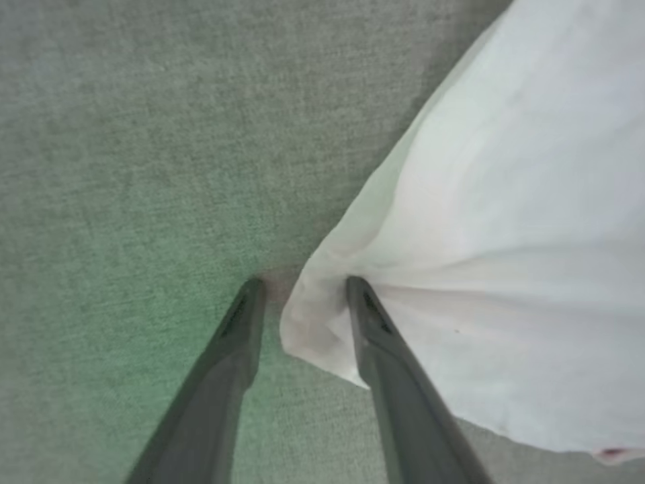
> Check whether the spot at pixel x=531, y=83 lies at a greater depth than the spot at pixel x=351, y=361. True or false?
false
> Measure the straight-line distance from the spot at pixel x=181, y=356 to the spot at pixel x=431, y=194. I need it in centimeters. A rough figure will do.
8
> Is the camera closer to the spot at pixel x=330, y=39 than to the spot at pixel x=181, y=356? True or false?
true
